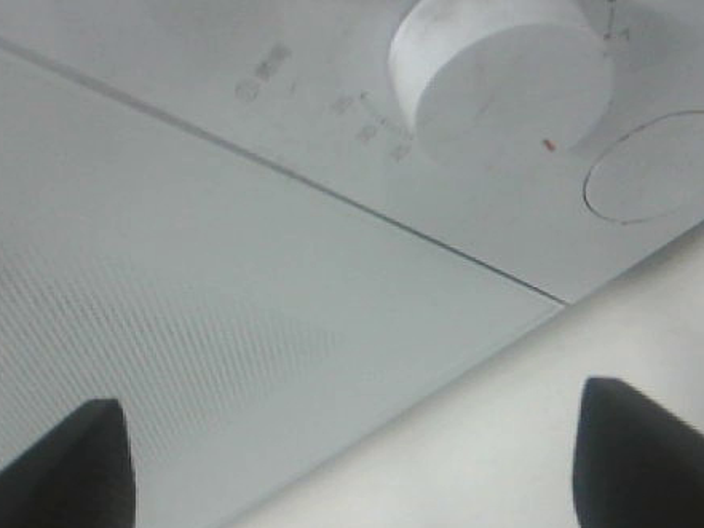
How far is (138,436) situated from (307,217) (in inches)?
3.88

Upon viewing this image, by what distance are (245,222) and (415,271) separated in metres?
0.046

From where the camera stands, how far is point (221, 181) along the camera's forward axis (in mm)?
161

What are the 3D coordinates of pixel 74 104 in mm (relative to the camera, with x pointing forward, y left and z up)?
(141, 50, 28)

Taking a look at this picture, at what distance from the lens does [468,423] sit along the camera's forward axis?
0.842 ft

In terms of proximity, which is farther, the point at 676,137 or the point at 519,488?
the point at 519,488

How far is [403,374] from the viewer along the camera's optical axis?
23.2 cm

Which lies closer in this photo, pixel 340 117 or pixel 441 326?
pixel 340 117

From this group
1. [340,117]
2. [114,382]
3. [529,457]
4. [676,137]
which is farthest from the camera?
[529,457]

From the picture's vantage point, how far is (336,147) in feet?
0.520

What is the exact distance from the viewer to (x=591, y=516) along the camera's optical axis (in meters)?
0.114

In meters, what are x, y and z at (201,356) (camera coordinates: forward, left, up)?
(0.208, 0.039, -0.024)

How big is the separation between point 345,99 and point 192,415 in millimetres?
117

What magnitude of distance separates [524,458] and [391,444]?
0.053 meters

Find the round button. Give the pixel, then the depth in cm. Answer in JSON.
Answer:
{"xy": [658, 163], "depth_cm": 17.8}

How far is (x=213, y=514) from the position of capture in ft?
0.936

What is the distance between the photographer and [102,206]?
16.1cm

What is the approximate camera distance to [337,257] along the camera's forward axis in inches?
7.32
